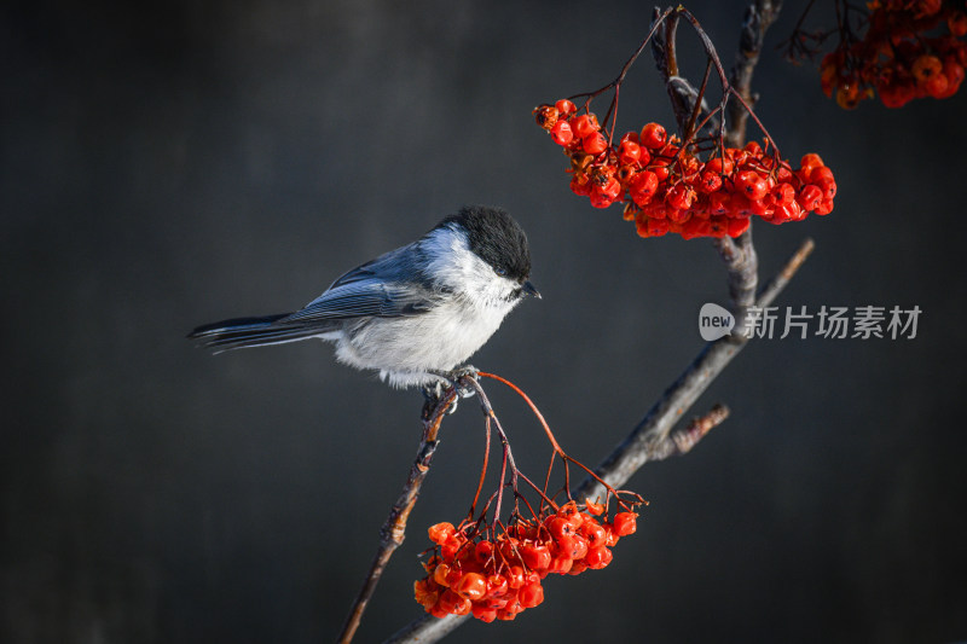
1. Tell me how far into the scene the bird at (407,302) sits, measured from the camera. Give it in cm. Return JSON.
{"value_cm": 37.5}
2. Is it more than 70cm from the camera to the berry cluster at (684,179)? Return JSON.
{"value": false}
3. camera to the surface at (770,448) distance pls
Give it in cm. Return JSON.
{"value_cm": 51.4}
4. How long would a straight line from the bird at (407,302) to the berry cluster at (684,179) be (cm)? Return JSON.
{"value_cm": 12.1}
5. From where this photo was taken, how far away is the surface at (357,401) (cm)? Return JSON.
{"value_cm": 47.5}
